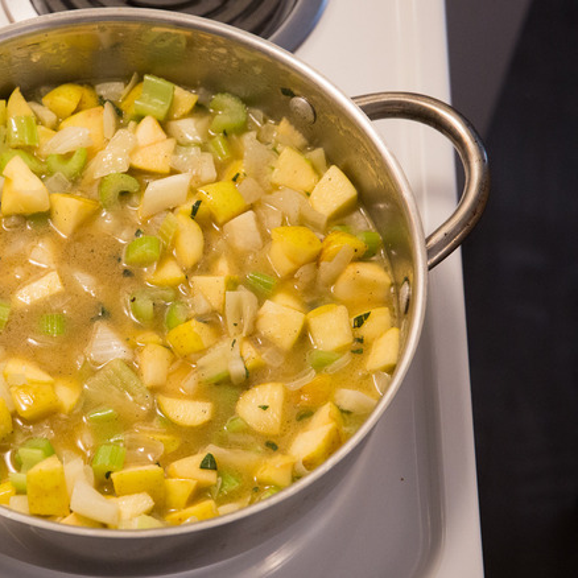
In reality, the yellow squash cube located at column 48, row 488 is 18 millimetres wide.
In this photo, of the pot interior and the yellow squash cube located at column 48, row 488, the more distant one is the pot interior.
